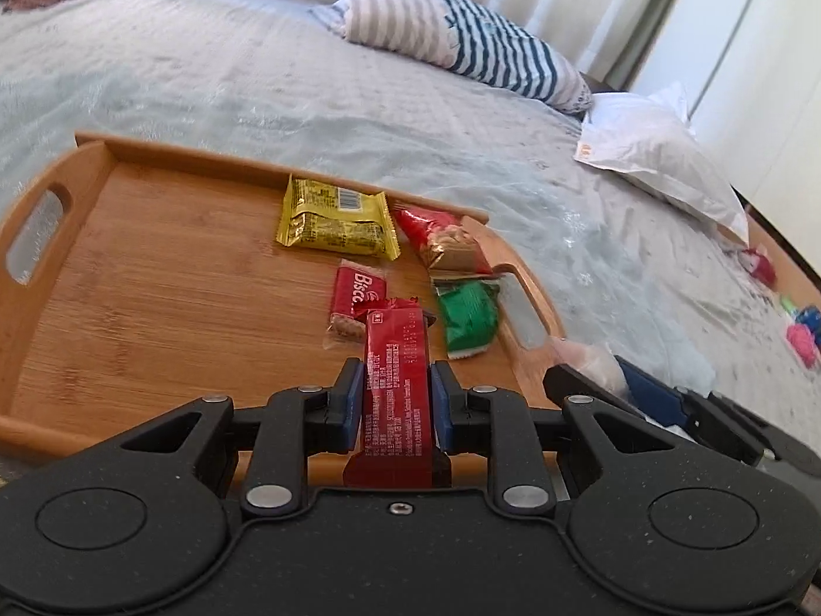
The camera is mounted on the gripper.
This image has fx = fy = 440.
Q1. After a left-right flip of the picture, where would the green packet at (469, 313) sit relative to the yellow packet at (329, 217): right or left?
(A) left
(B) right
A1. A

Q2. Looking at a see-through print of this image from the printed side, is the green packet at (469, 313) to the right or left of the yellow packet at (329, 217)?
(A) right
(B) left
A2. A

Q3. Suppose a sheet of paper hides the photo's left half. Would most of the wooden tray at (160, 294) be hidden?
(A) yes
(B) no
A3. A

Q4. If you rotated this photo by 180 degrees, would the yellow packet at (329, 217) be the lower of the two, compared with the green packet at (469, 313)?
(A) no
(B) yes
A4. B

